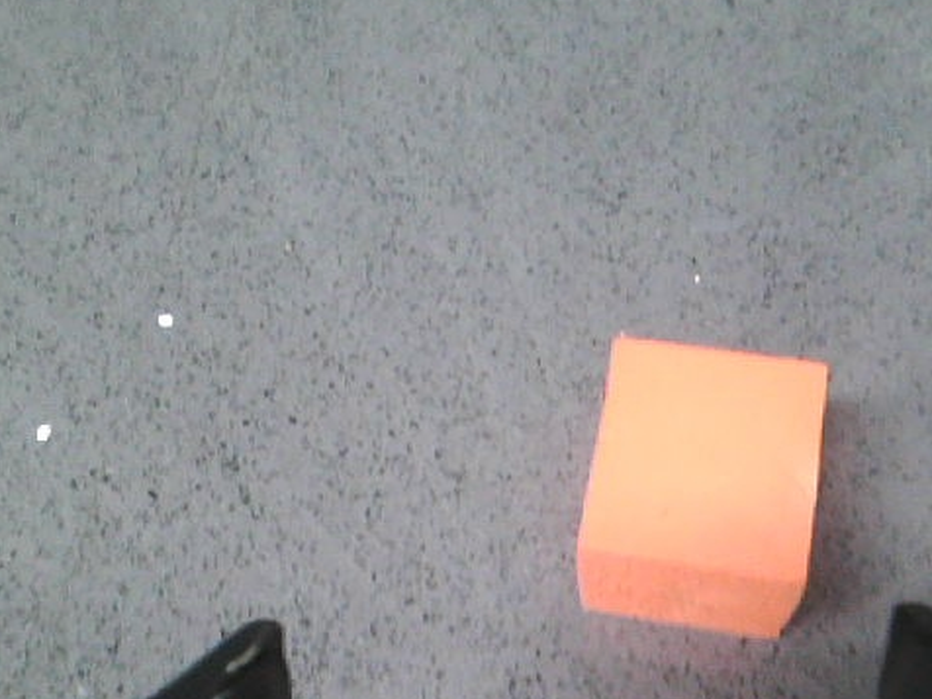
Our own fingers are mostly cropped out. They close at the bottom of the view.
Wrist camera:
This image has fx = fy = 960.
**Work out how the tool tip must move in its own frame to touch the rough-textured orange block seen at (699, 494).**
1.0 inches to the right; 1.3 inches down; 5.1 inches forward

